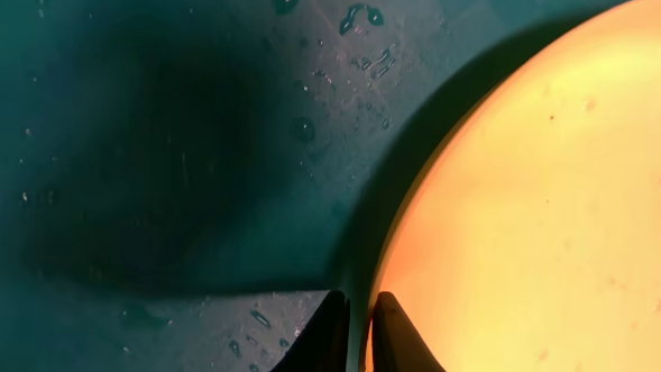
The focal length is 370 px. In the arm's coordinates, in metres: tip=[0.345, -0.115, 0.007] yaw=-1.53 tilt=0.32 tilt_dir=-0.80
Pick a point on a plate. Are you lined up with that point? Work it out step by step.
Plate: pixel (561, 201)
Spot straight below the gripper: (347, 284)
Error right in the image: about 0.070 m
Error up in the image: about 0.022 m
Image right, in the arm's axes = (cos(yaw), sin(yaw)) = (cos(-1.53), sin(-1.53)) = (0.041, -0.999)
Image up, in the arm's axes = (-sin(yaw), cos(yaw)) = (0.999, 0.041)
Move = error right * image right + error up * image up = 0.070 * (0.041, -0.999) + 0.022 * (0.999, 0.041) = (0.025, -0.069) m
Goal = tip + move = (0.345, -0.115) + (0.025, -0.069) = (0.370, -0.184) m
Length of the move = sqrt(0.025^2 + (-0.069)^2) = 0.073 m
Lined up (within 0.02 m)? 0.073 >= 0.02, so no
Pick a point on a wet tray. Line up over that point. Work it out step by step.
Wet tray: pixel (168, 145)
Spot straight below the gripper: (347, 284)
Error right in the image: about -0.043 m
Error up in the image: about 0.042 m
Image right, in the arm's axes = (cos(yaw), sin(yaw)) = (cos(-1.53), sin(-1.53)) = (0.041, -0.999)
Image up, in the arm's axes = (-sin(yaw), cos(yaw)) = (0.999, 0.041)
Move = error right * image right + error up * image up = -0.043 * (0.041, -0.999) + 0.042 * (0.999, 0.041) = (0.040, 0.045) m
Goal = tip + move = (0.345, -0.115) + (0.040, 0.045) = (0.385, -0.070) m
Length of the move = sqrt(0.040^2 + 0.045^2) = 0.060 m
Lined up to begin with (within 0.02 m)? 0.060 >= 0.02, so no
